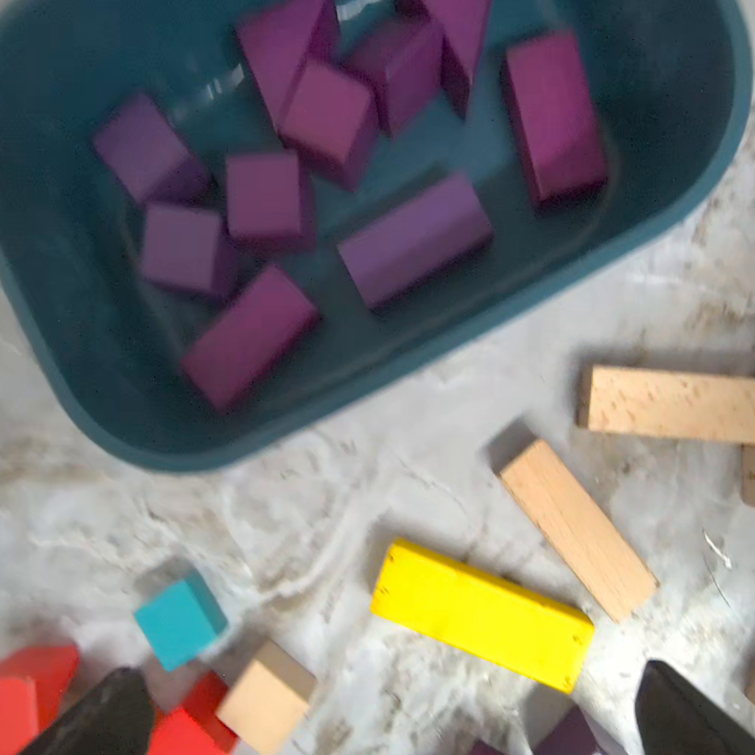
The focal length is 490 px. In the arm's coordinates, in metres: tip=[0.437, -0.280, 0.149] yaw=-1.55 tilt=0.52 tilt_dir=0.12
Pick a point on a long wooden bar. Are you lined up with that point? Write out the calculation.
Long wooden bar: at (483, 615)
Spot straight below the gripper: (410, 549)
Gap right in the image ~ 0.031 m
Gap up in the image ~ -0.026 m
Image right, in the arm's axes = (cos(yaw), sin(yaw)) = (cos(-1.55), sin(-1.55)) = (0.021, -1.000)
Image up, in the arm's axes = (-sin(yaw), cos(yaw)) = (1.000, 0.021)
Move = gap right * image right + gap up * image up = 0.031 * (0.021, -1.000) + (-0.026) * (1.000, 0.021) = (-0.025, -0.032) m
Target = tip + move = (0.437, -0.280) + (-0.025, -0.032) = (0.412, -0.312) m
Length of the move = sqrt((-0.025)**2 + (-0.032)**2) = 0.041 m
Lined up (within 0.02 m)? 0.041 >= 0.02, so no
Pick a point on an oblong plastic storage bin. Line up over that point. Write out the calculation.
Oblong plastic storage bin: at (688, 67)
Spot straight below the gripper: (410, 549)
Gap right in the image ~ 0.099 m
Gap up in the image ~ 0.166 m
Image right, in the arm's axes = (cos(yaw), sin(yaw)) = (cos(-1.55), sin(-1.55)) = (0.021, -1.000)
Image up, in the arm's axes = (-sin(yaw), cos(yaw)) = (1.000, 0.021)
Move = gap right * image right + gap up * image up = 0.099 * (0.021, -1.000) + 0.166 * (1.000, 0.021) = (0.168, -0.096) m
Target = tip + move = (0.437, -0.280) + (0.168, -0.096) = (0.605, -0.376) m
Length of the move = sqrt(0.168**2 + (-0.096)**2) = 0.193 m
Lined up before the move (within 0.02 m)? 0.193 >= 0.02, so no
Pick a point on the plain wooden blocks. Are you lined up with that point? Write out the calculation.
Plain wooden blocks: at (681, 404)
Spot straight below the gripper: (410, 549)
Gap right in the image ~ 0.113 m
Gap up in the image ~ 0.057 m
Image right, in the arm's axes = (cos(yaw), sin(yaw)) = (cos(-1.55), sin(-1.55)) = (0.021, -1.000)
Image up, in the arm's axes = (-sin(yaw), cos(yaw)) = (1.000, 0.021)
Move = gap right * image right + gap up * image up = 0.113 * (0.021, -1.000) + 0.057 * (1.000, 0.021) = (0.059, -0.112) m
Target = tip + move = (0.437, -0.280) + (0.059, -0.112) = (0.496, -0.392) m
Length of the move = sqrt(0.059**2 + (-0.112)**2) = 0.127 m
Lined up (within 0.02 m)? 0.127 >= 0.02, so no
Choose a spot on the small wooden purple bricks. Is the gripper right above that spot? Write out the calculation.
Small wooden purple bricks: at (413, 240)
Spot straight below the gripper: (410, 549)
Gap right in the image ~ 0.003 m
Gap up in the image ~ 0.121 m
Image right, in the arm's axes = (cos(yaw), sin(yaw)) = (cos(-1.55), sin(-1.55)) = (0.021, -1.000)
Image up, in the arm's axes = (-sin(yaw), cos(yaw)) = (1.000, 0.021)
Move = gap right * image right + gap up * image up = 0.003 * (0.021, -1.000) + 0.121 * (1.000, 0.021) = (0.121, 0.000) m
Target = tip + move = (0.437, -0.280) + (0.121, 0.000) = (0.558, -0.280) m
Length of the move = sqrt(0.121**2 + 0.000**2) = 0.121 m
Lined up (within 0.02 m)? 0.121 >= 0.02, so no
